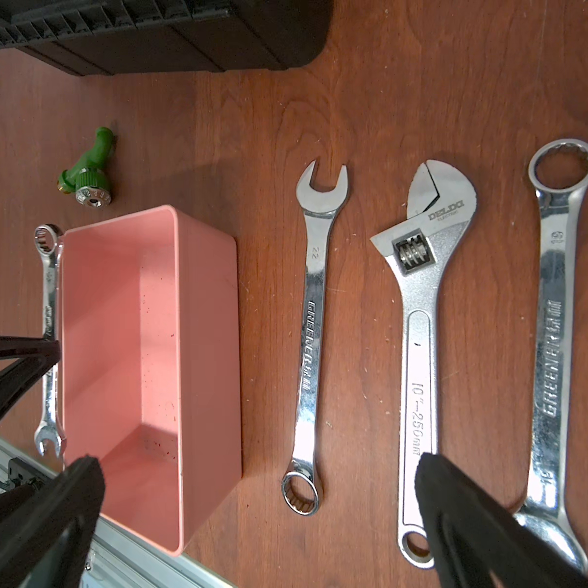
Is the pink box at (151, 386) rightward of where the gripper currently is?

Nope.

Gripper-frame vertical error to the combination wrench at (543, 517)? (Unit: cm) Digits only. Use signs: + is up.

-10

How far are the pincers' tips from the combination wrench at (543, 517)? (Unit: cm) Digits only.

19

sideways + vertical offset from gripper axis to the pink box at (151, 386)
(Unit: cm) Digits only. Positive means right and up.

-13, -16

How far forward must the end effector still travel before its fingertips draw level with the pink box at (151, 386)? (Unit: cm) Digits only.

22

